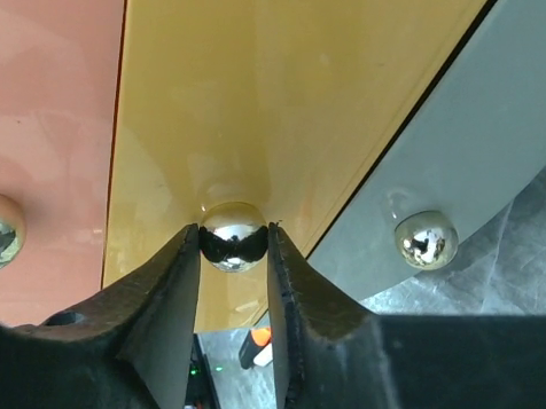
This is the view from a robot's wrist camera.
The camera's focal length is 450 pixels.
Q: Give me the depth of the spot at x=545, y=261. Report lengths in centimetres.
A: About 19.6 centimetres from the camera.
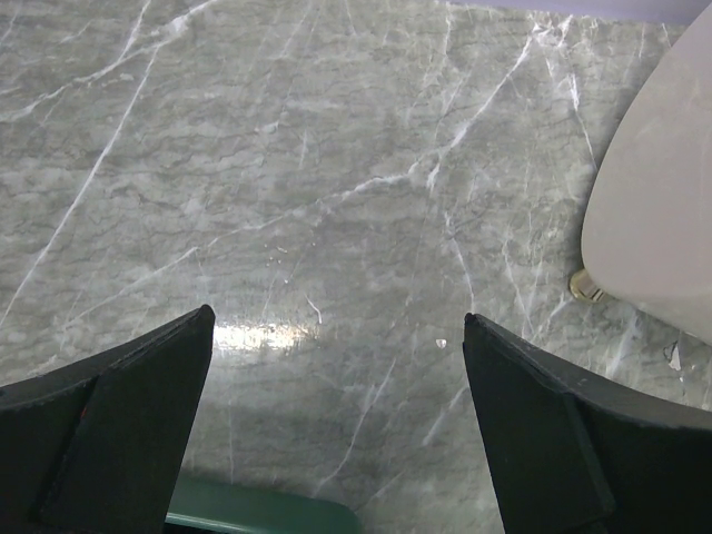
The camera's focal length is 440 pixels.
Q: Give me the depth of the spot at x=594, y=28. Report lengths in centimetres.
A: About 36.3 centimetres from the camera.
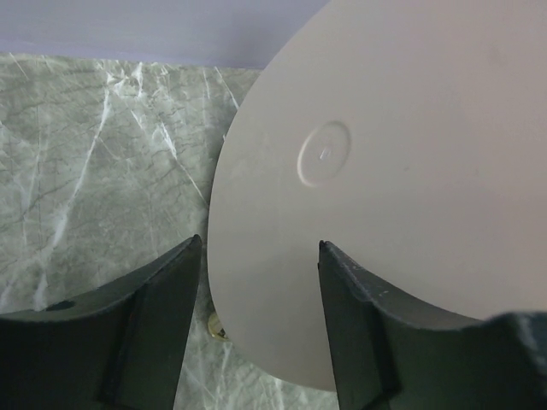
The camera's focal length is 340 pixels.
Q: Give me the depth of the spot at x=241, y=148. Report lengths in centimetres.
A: About 25.4 centimetres from the camera.
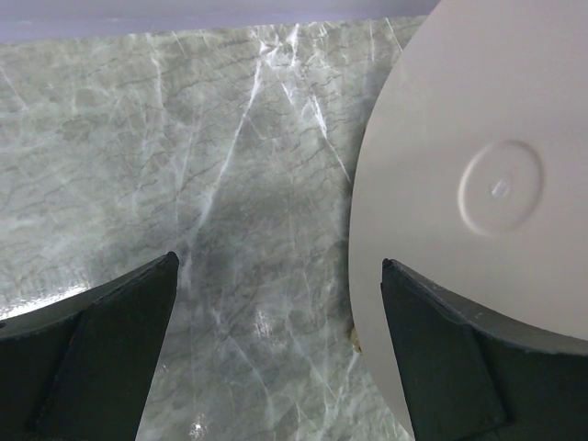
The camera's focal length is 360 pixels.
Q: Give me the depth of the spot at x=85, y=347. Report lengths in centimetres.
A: About 8.4 centimetres from the camera.
